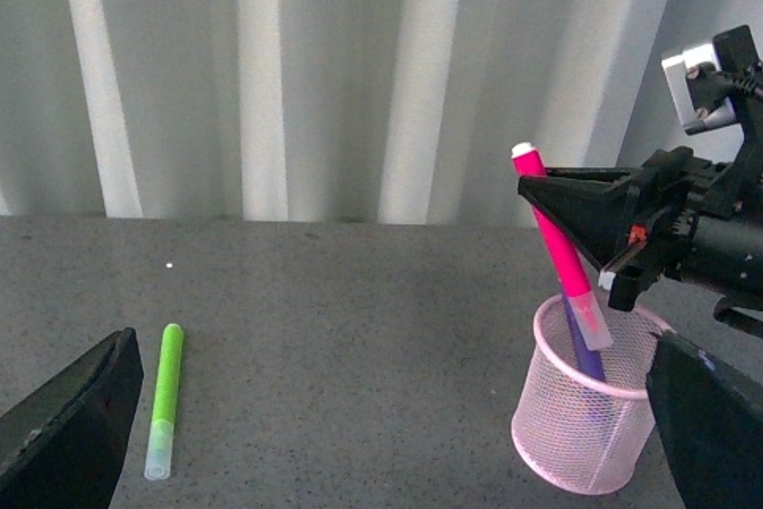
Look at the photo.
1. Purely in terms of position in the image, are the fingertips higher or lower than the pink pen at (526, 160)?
In the image, the fingertips appear lower than the pink pen at (526, 160).
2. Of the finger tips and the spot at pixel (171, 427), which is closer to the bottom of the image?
The spot at pixel (171, 427) is nearer the bottom of the image than the finger tips.
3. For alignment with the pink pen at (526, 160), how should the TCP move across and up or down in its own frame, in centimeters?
The in-plane displacement from the gripper axis to the pink pen at (526, 160) amounts to 9.1 centimeters right and 6.3 centimeters down.
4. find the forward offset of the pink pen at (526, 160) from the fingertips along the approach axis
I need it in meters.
0.217 meters ahead.
